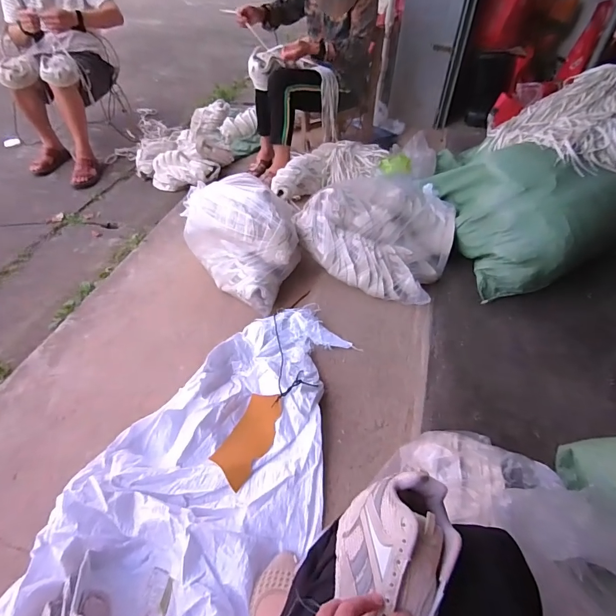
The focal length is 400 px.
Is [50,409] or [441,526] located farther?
[50,409]

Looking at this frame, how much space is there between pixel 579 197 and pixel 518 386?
0.631 m

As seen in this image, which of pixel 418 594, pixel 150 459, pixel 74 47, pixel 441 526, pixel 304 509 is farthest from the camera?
pixel 74 47

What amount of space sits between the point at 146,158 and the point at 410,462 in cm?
193.5

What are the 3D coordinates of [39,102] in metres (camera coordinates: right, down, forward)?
(-1.413, -1.079, 2.083)

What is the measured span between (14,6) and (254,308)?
84.28 inches

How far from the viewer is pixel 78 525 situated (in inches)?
32.11

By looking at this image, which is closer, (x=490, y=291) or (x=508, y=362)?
(x=508, y=362)

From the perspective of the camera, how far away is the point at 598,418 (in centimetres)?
110.4

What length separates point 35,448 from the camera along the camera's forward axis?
1.013m

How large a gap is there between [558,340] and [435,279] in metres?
0.428

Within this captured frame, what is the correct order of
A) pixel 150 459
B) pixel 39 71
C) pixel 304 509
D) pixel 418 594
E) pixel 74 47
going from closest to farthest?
pixel 418 594, pixel 304 509, pixel 150 459, pixel 39 71, pixel 74 47

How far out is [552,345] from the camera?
1.258 m

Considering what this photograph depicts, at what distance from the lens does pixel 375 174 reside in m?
1.852

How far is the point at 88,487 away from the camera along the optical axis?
85.1cm

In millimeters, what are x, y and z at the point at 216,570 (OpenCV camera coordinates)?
(-180, 514, 775)

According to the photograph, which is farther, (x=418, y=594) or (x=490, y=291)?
(x=490, y=291)

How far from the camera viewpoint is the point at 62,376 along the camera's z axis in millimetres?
1188

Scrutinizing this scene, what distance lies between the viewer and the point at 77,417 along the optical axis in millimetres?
1096

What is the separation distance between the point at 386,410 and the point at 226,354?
0.476 metres

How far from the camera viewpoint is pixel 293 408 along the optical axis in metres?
1.012

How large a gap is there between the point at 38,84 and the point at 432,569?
258.8 cm

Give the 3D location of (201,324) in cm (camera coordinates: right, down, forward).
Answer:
(-35.0, 5.5, 130.4)
